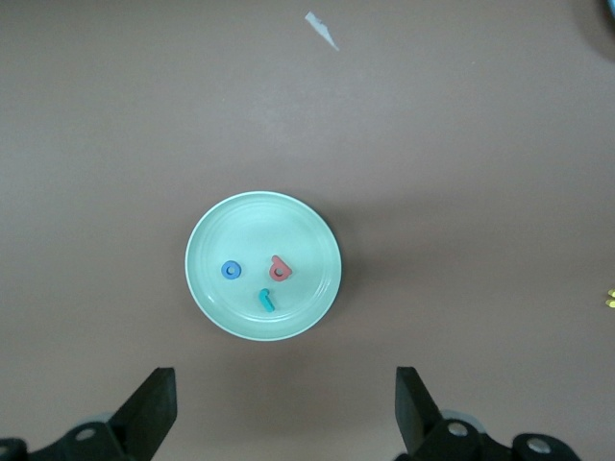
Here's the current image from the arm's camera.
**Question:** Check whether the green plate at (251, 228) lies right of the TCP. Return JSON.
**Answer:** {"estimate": false}

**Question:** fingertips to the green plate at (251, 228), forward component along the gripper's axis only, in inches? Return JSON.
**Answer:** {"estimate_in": 12.6}

